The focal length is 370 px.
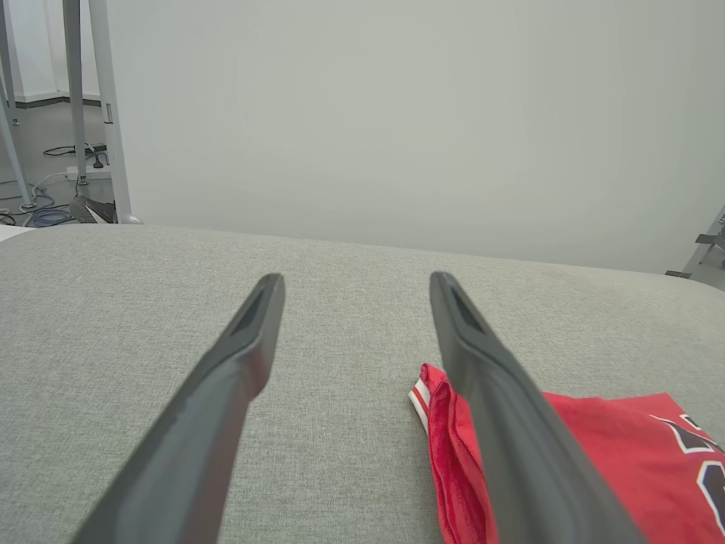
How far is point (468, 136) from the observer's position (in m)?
0.658

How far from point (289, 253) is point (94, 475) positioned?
0.952ft

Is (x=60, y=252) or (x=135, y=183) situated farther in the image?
(x=135, y=183)

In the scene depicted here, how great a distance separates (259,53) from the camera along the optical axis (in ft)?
1.882

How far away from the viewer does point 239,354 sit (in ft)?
0.252

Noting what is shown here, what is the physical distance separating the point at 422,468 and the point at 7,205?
5.266ft

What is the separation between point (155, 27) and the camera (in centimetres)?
54.6

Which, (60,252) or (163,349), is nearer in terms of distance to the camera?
(163,349)

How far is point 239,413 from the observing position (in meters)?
0.074

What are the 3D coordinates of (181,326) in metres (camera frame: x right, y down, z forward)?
(-0.150, 0.045, 0.301)

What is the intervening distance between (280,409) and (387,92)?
547 millimetres

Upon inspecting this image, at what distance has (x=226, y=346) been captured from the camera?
7.8 centimetres

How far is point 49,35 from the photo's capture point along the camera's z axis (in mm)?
2394

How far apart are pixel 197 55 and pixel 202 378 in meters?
0.669

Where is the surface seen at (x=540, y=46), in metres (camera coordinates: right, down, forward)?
(0.287, -0.364, 0.587)

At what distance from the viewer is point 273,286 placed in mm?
96

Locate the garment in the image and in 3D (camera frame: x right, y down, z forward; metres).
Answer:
(615, 461), at (0.153, 0.114, 0.228)
